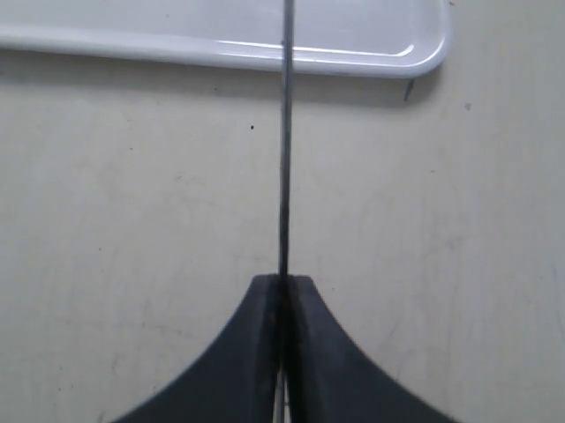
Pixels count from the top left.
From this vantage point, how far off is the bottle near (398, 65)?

No bottle visible

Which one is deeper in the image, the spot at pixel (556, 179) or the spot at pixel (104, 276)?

The spot at pixel (556, 179)

